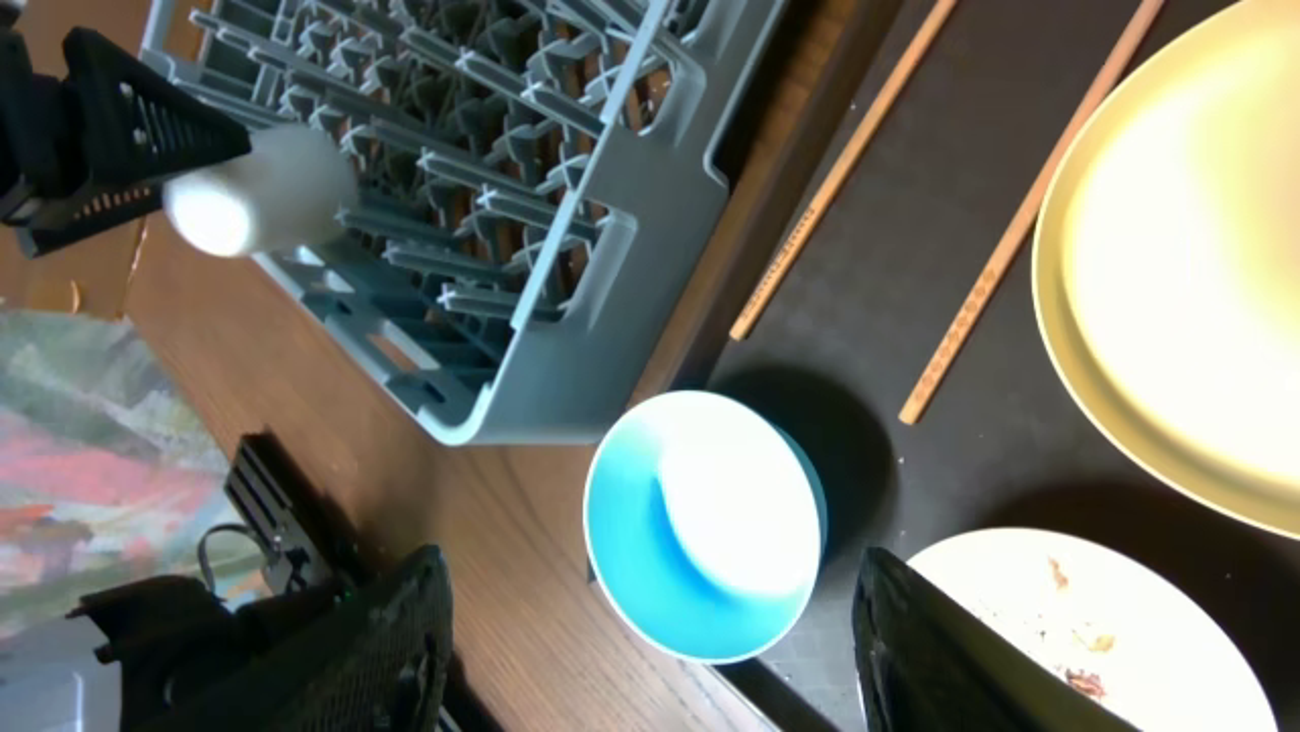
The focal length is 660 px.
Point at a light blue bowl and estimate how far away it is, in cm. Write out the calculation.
Position in the image: (716, 623)
Endpoints: (705, 393), (705, 661)
Size in the image = 661 - 393 = 268 px
Physical size: about 11.9 cm
Depth = focal length * physical size / size in the image = 660 * 11.9 / 268 = 29.3 cm
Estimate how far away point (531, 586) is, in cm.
40.9
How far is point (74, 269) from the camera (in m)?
0.728
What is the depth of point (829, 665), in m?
0.304
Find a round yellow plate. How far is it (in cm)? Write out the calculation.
Position in the image: (1166, 240)
Endpoints: (1166, 47), (1166, 480)
Size in the image = 480 - 47 = 433 px
Physical size: about 15.2 cm
Depth = focal length * physical size / size in the image = 660 * 15.2 / 433 = 23.2 cm
